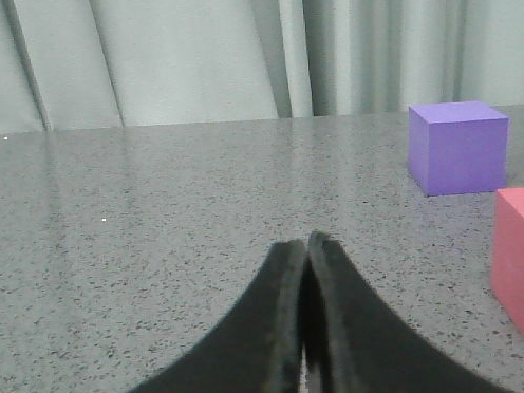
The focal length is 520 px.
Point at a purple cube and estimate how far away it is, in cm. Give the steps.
Pixel: (456, 138)
Opposite edges: (409, 148), (506, 148)
Span in the image = 506 - 409 = 97 px
Physical span ≈ 7.8 cm
Distance = focal length * physical span / span in the image = 520 * 7.8 / 97 = 41.8 cm
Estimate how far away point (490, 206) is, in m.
0.384
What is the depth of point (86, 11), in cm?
61.0
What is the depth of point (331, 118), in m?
0.648
